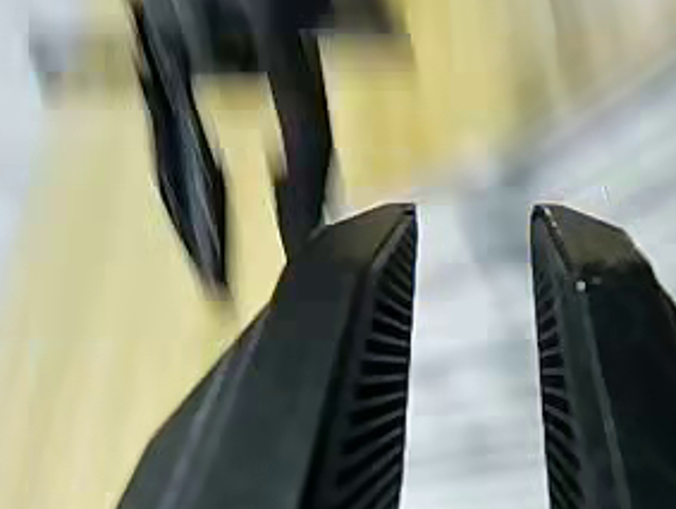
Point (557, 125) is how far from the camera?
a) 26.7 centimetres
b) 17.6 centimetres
a
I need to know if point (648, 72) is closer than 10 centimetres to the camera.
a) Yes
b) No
b
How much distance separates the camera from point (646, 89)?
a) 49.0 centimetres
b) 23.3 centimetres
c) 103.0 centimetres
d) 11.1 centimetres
b
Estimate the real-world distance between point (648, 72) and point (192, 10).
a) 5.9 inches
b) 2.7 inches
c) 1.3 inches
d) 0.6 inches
a
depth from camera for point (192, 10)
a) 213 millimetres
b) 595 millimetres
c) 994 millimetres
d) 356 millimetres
a
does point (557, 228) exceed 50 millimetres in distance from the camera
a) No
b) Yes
b
